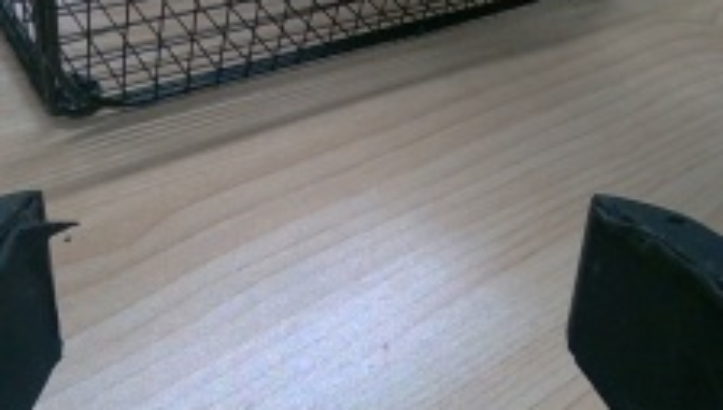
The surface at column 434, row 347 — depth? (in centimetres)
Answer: That's 22.7 centimetres.
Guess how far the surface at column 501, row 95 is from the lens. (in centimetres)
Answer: 32.3 centimetres from the camera.
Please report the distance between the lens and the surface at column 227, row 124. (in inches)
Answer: Somewhere near 10.4 inches.
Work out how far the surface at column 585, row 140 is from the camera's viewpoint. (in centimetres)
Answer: It's roughly 31.9 centimetres from the lens.
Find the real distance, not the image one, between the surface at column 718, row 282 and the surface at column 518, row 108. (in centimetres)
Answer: Best guess: 24.5 centimetres.
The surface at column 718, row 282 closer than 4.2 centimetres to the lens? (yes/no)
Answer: no
